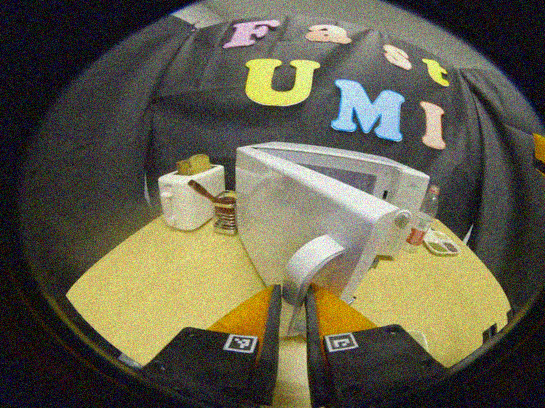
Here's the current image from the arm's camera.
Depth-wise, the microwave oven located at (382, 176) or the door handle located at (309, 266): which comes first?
The door handle
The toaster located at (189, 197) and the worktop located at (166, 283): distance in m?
0.27 meters
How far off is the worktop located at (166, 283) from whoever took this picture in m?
0.30 meters
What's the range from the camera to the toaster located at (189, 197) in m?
0.47 meters
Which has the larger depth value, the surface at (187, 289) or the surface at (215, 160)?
The surface at (215, 160)
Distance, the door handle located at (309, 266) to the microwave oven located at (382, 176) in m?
0.34 meters
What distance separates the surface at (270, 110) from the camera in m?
0.73 meters
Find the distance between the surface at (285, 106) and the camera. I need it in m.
0.72 meters
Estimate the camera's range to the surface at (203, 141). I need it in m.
0.77 meters
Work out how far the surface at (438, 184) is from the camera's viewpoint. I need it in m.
0.68 meters
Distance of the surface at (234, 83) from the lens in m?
0.66 meters
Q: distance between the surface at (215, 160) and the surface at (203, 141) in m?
0.12 meters
